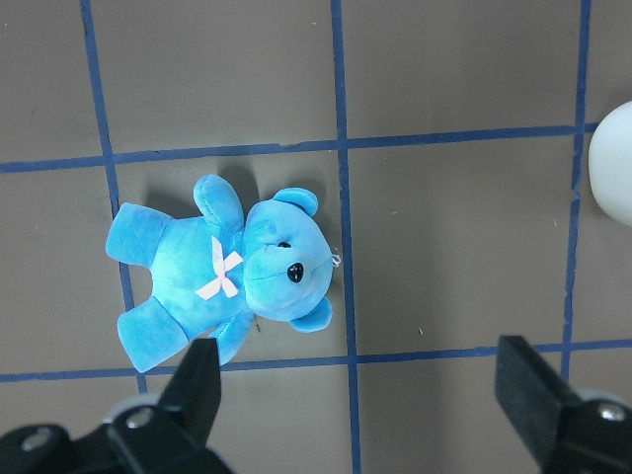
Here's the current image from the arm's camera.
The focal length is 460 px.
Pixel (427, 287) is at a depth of 0.48m.
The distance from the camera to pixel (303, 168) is 0.46m.
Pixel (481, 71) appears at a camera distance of 0.45m.
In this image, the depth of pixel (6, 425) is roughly 0.51m.
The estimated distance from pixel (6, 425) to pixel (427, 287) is 0.49m.
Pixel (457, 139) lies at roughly 0.46m from the camera.
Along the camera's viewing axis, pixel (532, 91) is 0.45m out.
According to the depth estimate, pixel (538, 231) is 0.47m from the camera.
